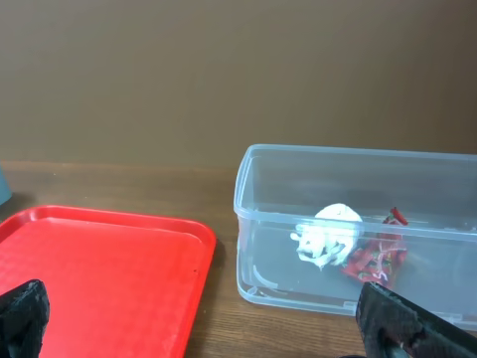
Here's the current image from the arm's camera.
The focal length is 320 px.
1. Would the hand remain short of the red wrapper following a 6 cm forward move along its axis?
yes
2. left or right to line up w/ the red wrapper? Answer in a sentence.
I'd say right.
